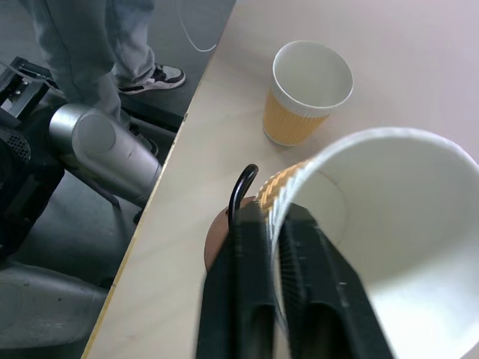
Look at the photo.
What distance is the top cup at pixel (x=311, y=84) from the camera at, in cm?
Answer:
I'd say 29.2 centimeters.
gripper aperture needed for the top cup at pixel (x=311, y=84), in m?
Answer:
0.092 meters, roughly.
